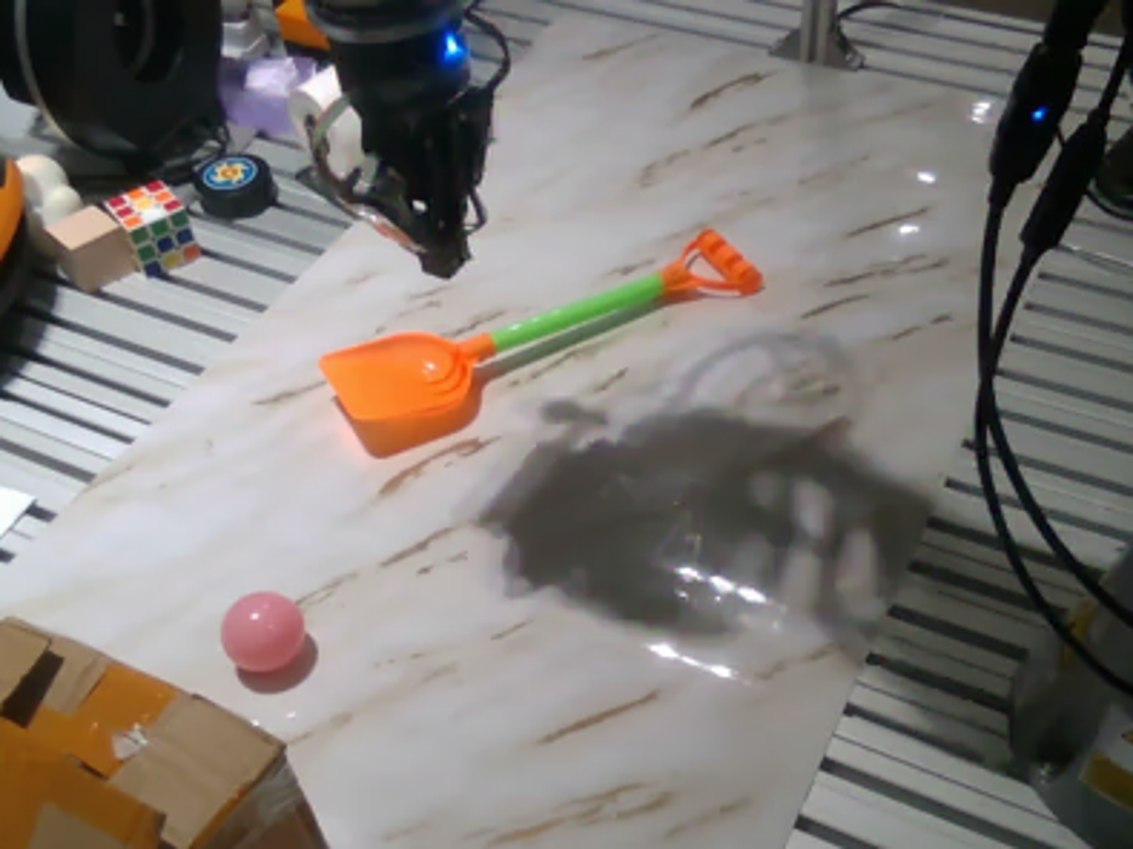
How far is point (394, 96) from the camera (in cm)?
71.7
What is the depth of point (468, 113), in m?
0.804
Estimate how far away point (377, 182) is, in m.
0.751
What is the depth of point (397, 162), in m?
0.750
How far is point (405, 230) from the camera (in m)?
0.777
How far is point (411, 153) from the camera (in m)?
0.758
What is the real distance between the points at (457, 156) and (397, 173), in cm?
4.7
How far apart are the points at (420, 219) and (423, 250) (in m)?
0.028
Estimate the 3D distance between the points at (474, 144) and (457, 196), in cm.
3.4
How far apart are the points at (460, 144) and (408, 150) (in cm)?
4.3
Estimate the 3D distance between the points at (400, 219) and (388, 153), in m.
0.040
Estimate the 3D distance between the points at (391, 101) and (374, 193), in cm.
5.1
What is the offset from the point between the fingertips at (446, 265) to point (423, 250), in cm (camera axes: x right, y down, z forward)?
-1.1, -0.3, -2.9
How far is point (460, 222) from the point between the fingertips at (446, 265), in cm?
3.3
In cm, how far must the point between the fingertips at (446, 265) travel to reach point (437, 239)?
3.4
